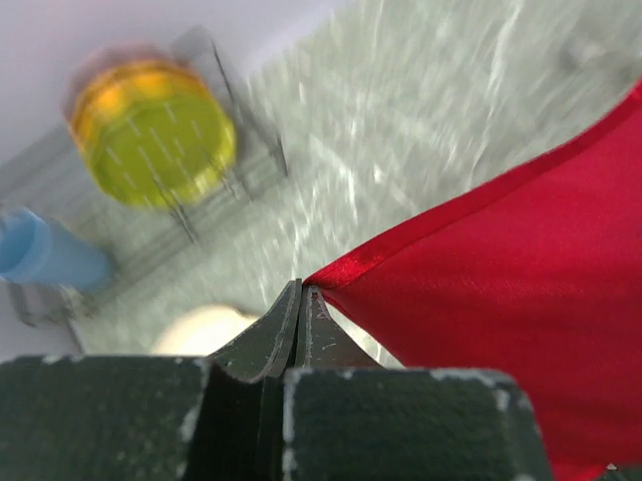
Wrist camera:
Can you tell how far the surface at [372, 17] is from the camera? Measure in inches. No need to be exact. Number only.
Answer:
25
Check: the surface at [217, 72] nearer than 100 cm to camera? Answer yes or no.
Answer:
yes
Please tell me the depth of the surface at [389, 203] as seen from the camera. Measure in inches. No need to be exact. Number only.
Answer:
21
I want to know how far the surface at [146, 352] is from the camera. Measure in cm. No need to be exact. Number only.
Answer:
57
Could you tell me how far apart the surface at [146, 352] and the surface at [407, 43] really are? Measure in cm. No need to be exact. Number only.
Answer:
61
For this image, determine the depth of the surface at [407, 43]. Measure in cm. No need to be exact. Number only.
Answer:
61
